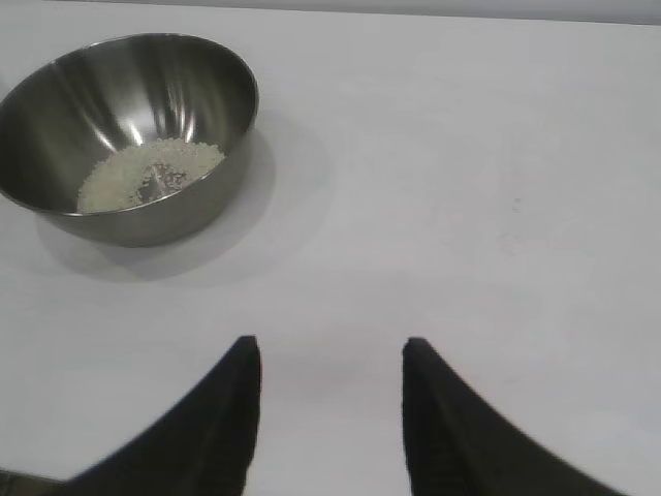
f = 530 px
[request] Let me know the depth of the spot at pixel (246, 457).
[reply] The image puts the spot at pixel (246, 457) at a depth of 106 millimeters.
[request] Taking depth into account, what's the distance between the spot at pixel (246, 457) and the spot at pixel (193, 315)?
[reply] The vector from the spot at pixel (246, 457) to the spot at pixel (193, 315) has a length of 297 millimeters.
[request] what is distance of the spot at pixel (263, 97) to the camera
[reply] The range from the camera to the spot at pixel (263, 97) is 554 millimeters.
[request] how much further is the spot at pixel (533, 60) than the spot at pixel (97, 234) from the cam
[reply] Behind the spot at pixel (97, 234), at a greater camera distance, sits the spot at pixel (533, 60), by 184 millimeters.
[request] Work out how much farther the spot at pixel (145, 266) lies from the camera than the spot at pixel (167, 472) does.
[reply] The additional distance from the camera to the spot at pixel (145, 266), beyond the spot at pixel (167, 472), is 352 millimeters.
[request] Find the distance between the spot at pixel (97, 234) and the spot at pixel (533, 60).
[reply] From the spot at pixel (97, 234) to the spot at pixel (533, 60) it is 463 millimeters.
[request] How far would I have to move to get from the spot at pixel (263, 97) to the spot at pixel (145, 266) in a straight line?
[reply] In the real scene, the spot at pixel (263, 97) and the spot at pixel (145, 266) are separated by 228 millimeters, point to point.
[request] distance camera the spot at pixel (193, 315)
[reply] The spot at pixel (193, 315) sits 390 millimeters from the camera.
